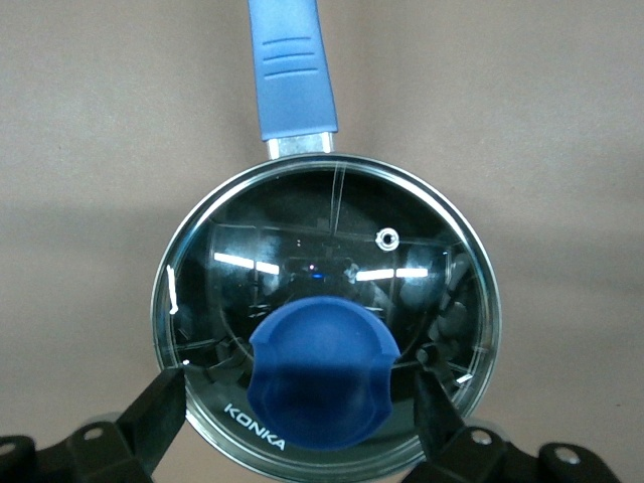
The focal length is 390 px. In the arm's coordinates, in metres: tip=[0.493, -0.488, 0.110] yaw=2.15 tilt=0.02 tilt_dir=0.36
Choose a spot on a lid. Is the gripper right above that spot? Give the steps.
Lid: at (347, 228)
Where the gripper would land: (300, 393)
Gap right in the image ≈ 0.022 m
Gap up in the image ≈ 0.067 m
Image right, in the arm's axes = (cos(yaw), sin(yaw)) = (cos(2.15), sin(2.15)) = (-0.547, 0.837)
Image up, in the arm's axes = (-sin(yaw), cos(yaw)) = (-0.837, -0.547)
Move = gap right * image right + gap up * image up = 0.022 * (-0.547, 0.837) + 0.067 * (-0.837, -0.547) = (-0.068, -0.018) m
Target = tip + move = (0.493, -0.488) + (-0.068, -0.018) = (0.425, -0.506) m
Distance to move = sqrt((-0.068)^2 + (-0.018)^2) = 0.070 m
Lined up (within 0.02 m)? 0.070 >= 0.02, so no
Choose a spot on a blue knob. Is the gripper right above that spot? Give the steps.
Blue knob: at (325, 352)
Where the gripper would land: (300, 393)
Gap right in the image ≈ 0.011 m
Gap up in the image ≈ 0.025 m
Image right, in the arm's axes = (cos(yaw), sin(yaw)) = (cos(2.15), sin(2.15)) = (-0.547, 0.837)
Image up, in the arm's axes = (-sin(yaw), cos(yaw)) = (-0.837, -0.547)
Move = gap right * image right + gap up * image up = 0.011 * (-0.547, 0.837) + 0.025 * (-0.837, -0.547) = (-0.027, -0.004) m
Target = tip + move = (0.493, -0.488) + (-0.027, -0.004) = (0.466, -0.492) m
Distance to move = sqrt((-0.027)^2 + (-0.004)^2) = 0.027 m
Lined up (within 0.02 m)? 0.027 >= 0.02, so no
